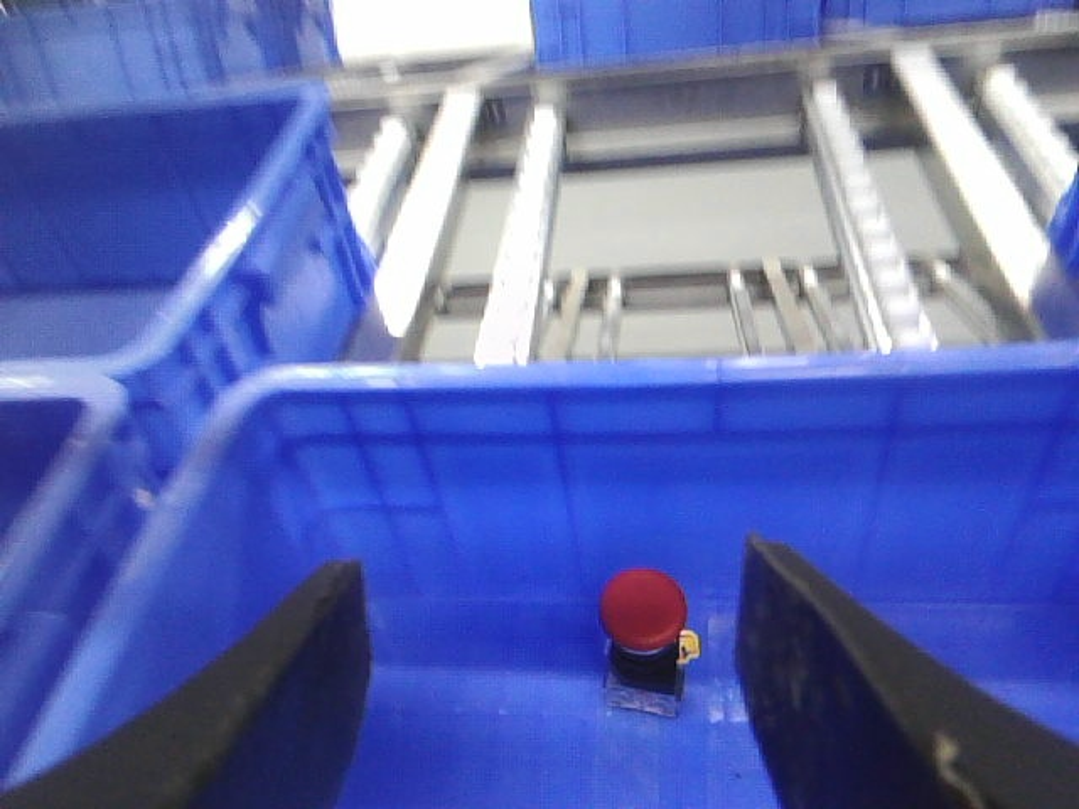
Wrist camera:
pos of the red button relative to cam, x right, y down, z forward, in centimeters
(4.8, 9.7, 36.5)
